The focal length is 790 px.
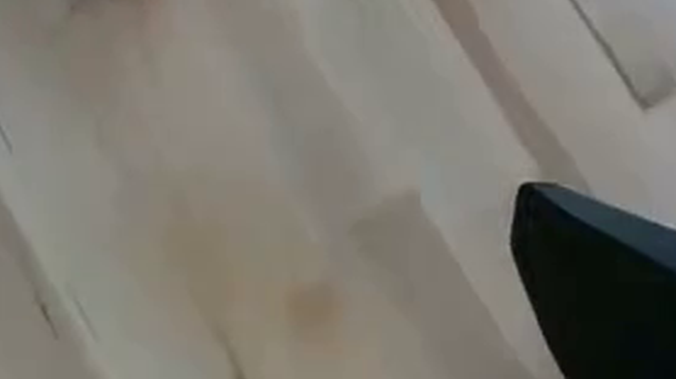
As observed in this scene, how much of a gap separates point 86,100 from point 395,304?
138 mm

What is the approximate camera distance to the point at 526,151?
311mm

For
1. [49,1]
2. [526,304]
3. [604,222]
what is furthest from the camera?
[526,304]

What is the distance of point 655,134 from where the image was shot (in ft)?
1.04

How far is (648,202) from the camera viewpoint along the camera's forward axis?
317 mm

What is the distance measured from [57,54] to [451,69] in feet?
0.49

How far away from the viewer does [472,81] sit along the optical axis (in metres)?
0.31

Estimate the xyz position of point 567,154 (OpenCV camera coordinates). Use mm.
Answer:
(82, -14, 313)

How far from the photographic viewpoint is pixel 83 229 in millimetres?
290

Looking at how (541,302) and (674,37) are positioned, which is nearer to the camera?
(541,302)

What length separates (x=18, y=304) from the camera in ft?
0.94

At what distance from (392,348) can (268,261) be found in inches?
2.15

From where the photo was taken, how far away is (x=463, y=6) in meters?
0.31

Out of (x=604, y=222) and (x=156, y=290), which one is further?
(x=156, y=290)

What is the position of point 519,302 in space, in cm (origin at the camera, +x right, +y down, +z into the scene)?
(6.3, 4.0, 31.1)

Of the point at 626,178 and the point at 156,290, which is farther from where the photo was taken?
the point at 626,178

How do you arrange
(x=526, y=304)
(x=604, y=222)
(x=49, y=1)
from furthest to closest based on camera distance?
(x=526, y=304) → (x=49, y=1) → (x=604, y=222)

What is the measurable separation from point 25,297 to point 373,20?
168 millimetres

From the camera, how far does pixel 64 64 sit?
288mm

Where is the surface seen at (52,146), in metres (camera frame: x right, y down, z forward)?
(-0.108, -0.015, 0.288)

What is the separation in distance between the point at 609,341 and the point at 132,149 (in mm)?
224

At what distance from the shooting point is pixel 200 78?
29.5 centimetres

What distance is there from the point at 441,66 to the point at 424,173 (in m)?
0.04
